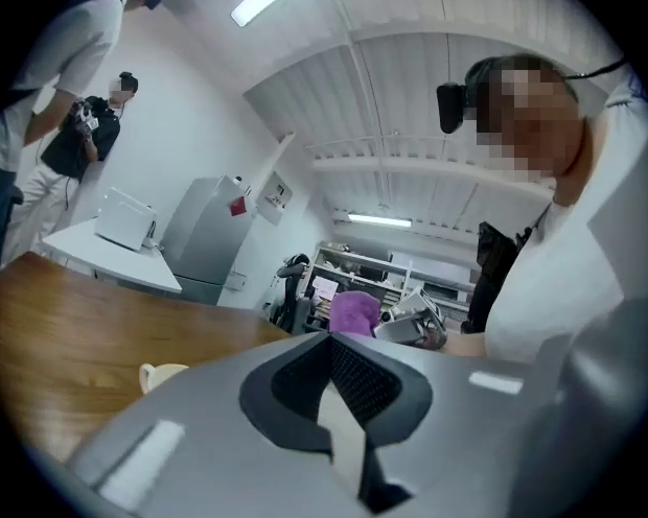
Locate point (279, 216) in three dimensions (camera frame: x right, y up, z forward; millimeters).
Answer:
(-675, 641, 2300)

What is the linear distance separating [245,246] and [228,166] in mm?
1035

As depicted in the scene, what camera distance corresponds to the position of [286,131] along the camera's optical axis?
2.06m

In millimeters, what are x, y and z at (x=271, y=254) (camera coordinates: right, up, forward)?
(-818, 71, 2381)

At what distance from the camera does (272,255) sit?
2414mm

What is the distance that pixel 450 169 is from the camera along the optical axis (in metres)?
1.46

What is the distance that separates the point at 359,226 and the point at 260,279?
2825mm

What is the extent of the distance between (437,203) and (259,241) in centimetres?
300.9

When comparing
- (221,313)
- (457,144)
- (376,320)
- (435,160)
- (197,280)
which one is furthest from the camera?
(435,160)

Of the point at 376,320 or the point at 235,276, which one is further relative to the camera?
the point at 235,276

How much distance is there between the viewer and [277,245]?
8.055ft

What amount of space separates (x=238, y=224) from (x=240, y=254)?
0.66 meters

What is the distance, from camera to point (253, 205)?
1.45m

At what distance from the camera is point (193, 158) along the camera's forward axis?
4.019 feet

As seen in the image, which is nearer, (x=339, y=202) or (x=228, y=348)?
(x=228, y=348)

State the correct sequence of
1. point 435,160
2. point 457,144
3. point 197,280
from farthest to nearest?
point 435,160
point 457,144
point 197,280

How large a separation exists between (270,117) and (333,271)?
3.04 m

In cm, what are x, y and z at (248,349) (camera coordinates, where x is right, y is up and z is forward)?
(-25.0, -30.0, 45.5)

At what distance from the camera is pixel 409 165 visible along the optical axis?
1.69 meters

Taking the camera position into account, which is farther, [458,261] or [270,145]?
[458,261]

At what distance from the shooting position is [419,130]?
135.3 cm

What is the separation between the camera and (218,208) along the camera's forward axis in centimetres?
112.0

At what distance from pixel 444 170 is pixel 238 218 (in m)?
2.38
